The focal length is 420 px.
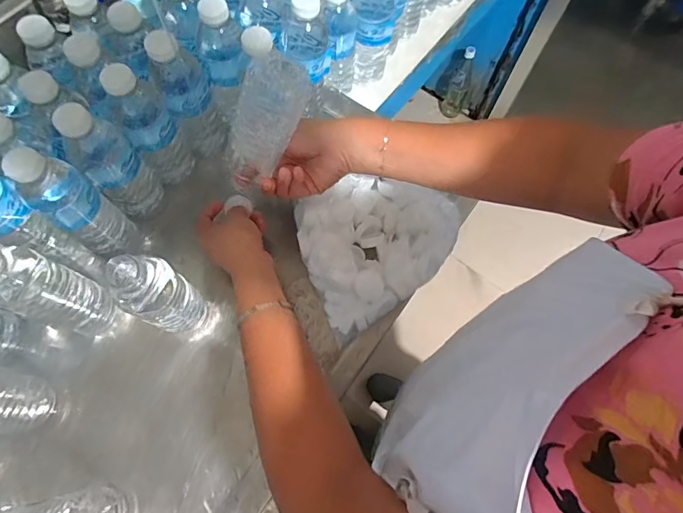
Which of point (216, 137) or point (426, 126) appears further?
point (216, 137)

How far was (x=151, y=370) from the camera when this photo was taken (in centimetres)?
60.7

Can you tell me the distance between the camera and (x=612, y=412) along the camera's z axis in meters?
0.20

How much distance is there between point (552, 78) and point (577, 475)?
2331 mm

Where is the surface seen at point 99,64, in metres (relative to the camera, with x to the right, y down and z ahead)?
(-0.255, -0.202, 0.446)

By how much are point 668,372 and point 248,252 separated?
1.126 feet

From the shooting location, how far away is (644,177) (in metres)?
0.30

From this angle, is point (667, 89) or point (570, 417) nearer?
point (570, 417)

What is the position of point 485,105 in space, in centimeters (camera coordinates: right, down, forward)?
(56.1, -58.8, 165.6)

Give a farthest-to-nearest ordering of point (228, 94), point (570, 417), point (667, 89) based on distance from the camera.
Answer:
point (667, 89) → point (228, 94) → point (570, 417)

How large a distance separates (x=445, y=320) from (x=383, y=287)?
1.03 m

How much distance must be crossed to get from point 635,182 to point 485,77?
1.37 m

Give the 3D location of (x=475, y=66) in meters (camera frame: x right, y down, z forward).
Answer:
(0.470, -0.667, 1.491)

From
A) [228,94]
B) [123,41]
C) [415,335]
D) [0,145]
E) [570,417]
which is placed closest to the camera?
[570,417]

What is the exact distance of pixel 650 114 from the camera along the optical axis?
6.742 ft

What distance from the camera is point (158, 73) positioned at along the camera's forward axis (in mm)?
467

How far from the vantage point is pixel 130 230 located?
546 mm

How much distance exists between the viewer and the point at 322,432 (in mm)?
321

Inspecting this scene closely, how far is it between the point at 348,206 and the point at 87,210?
28.6 centimetres

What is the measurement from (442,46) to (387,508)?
0.74 m

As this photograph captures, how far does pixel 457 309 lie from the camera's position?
1461mm

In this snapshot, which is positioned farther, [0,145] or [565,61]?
[565,61]

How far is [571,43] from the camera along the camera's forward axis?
1924 millimetres
